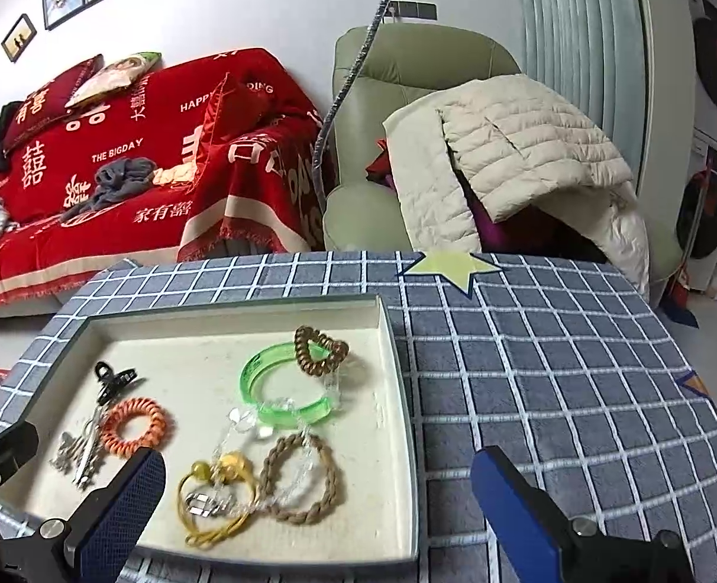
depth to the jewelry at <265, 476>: 0.187 m.
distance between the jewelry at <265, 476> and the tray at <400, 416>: 0.088 m.
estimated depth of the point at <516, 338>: 0.302 m.
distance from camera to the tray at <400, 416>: 0.206 m.
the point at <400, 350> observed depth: 0.293 m.
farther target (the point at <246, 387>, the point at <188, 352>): The point at <188, 352>.
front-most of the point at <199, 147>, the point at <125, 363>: The point at <125, 363>.
